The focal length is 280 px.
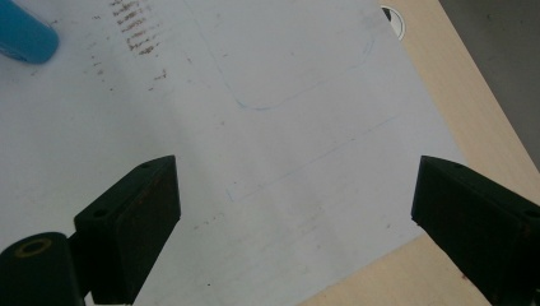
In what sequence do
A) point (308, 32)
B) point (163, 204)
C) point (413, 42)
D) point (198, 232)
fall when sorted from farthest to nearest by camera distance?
point (413, 42) → point (308, 32) → point (198, 232) → point (163, 204)

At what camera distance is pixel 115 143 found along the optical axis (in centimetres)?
29.0

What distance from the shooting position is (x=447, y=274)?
1.005ft

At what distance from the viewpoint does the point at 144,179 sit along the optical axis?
0.252 feet

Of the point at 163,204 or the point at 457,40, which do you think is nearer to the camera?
the point at 163,204

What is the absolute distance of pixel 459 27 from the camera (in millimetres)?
1092

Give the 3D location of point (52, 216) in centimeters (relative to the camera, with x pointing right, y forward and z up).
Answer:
(-22.0, 27.8, -6.4)

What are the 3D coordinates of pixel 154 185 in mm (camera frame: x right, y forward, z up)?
(-32, 78, -9)

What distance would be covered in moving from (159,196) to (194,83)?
243 mm

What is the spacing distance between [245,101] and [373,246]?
0.210 m

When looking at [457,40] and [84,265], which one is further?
[457,40]

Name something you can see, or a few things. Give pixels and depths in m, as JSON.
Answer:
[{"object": "bottle", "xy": [26, 36], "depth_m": 0.257}]

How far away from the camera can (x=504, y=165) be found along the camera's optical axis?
33.7 centimetres

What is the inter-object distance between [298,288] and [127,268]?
25.8cm

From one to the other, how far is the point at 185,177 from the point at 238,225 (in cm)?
7.5

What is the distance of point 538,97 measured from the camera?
1.085 m

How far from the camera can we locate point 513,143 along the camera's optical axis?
0.342 m

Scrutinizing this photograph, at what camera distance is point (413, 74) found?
321 millimetres
